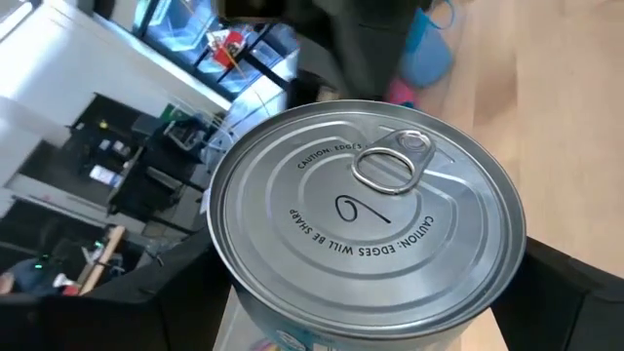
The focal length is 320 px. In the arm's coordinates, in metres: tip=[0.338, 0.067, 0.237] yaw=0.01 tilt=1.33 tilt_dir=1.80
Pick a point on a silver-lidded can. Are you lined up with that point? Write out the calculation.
Silver-lidded can: at (366, 229)
Spot straight below the gripper: (343, 234)
Error right in the picture ~ 0.016 m
Error up in the picture ~ -0.015 m
Picture right, in the arm's axes = (cos(yaw), sin(yaw)) = (cos(0.01), sin(0.01)) = (1.000, 0.010)
Picture up, in the arm's axes = (-sin(yaw), cos(yaw)) = (-0.010, 1.000)
Move = error right * picture right + error up * picture up = 0.016 * (1.000, 0.010) + (-0.015) * (-0.010, 1.000) = (0.016, -0.015) m
New position = tip + move = (0.338, 0.067) + (0.016, -0.015) = (0.354, 0.052) m
Distance to move = sqrt(0.016**2 + (-0.015)**2) = 0.022 m
Lined up (within 0.02 m)? 0.022 >= 0.02, so no
